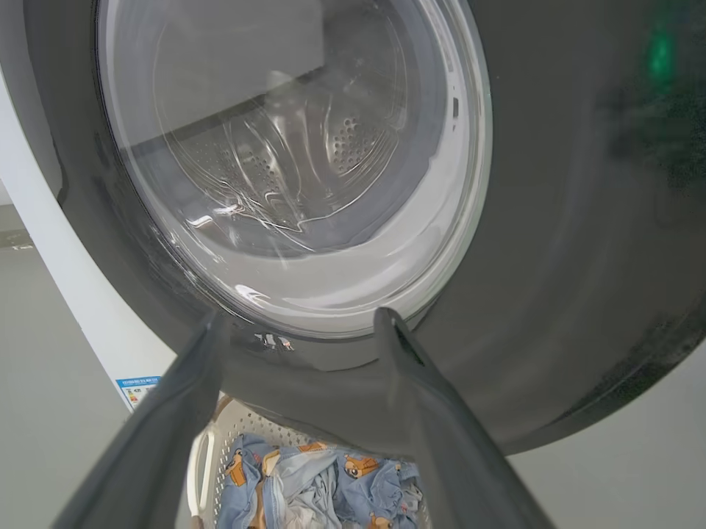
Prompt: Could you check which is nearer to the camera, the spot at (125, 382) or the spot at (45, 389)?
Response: The spot at (125, 382).

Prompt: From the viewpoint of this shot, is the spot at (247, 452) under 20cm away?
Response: No.

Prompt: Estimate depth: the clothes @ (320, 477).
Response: Roughly 46.5cm.

